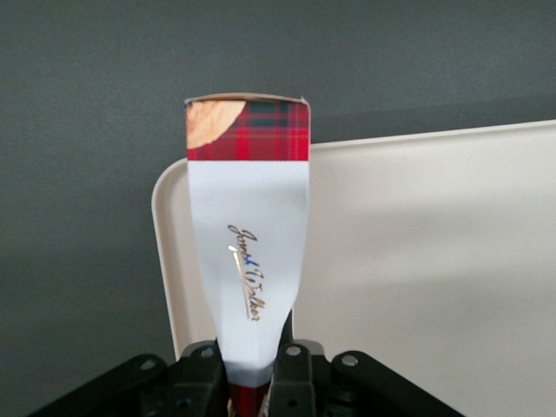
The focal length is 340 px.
**Question:** Is distance camera to the spot at pixel (x=249, y=34) smaller than 0.3 meters? Yes or no?
**Answer:** Yes.

**Question:** Give me the range from the camera to the red cookie box at (x=248, y=234).
**Answer:** Around 0.105 meters.

**Question:** Where along the depth axis is the spot at pixel (x=136, y=95), counting from the camera?
**Answer:** Around 0.231 meters.

**Question:** Is the spot at pixel (x=506, y=76) nearer to the camera than the spot at pixel (x=194, y=395), or the other way round?
**Answer:** The spot at pixel (x=194, y=395).

